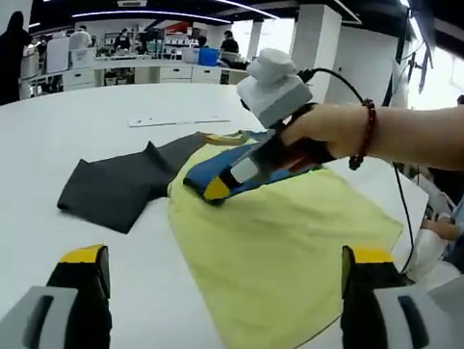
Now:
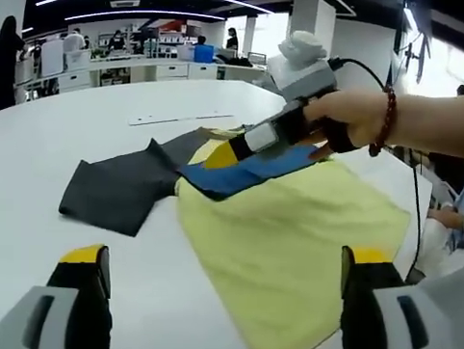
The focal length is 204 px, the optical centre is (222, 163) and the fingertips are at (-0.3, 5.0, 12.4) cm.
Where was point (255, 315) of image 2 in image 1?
[235, 316]
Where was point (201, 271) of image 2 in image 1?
[187, 271]
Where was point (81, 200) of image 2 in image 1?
[79, 197]
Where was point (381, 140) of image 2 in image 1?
[362, 153]
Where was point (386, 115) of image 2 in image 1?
[366, 128]
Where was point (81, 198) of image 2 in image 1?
[79, 195]
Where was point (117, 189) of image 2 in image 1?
[113, 188]
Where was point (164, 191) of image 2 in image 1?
[157, 192]
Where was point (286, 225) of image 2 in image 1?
[274, 230]
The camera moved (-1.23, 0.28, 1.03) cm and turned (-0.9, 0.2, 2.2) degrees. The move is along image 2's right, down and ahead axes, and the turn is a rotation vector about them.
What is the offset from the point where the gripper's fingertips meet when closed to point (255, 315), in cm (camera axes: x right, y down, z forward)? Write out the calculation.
Match in image 1: (235, 316)
Lens distortion: too large to triangulate
Depth by eye ≈ 14.1 cm
Right of the camera ≈ 2.9 cm
Down from the camera ≈ 13.4 cm
From the fingertips = (right, down, depth) - fingertips = (2.9, 13.4, 14.1) - (-0.3, 5.0, 12.4) = (3.2, 8.4, 1.7) cm
If I closed now, would that point be between the fingertips? no
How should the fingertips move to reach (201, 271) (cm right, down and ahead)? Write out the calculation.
Match in image 1: (187, 271)
Lens distortion: too large to triangulate
Depth by eye ≈ 17.9 cm
Right of the camera ≈ -2.1 cm
Down from the camera ≈ 10.6 cm
From the fingertips = (right, down, depth) - fingertips = (-2.1, 10.6, 17.9) - (-0.3, 5.0, 12.4) = (-1.8, 5.6, 5.5) cm
If I closed now, would that point be between the fingertips? no
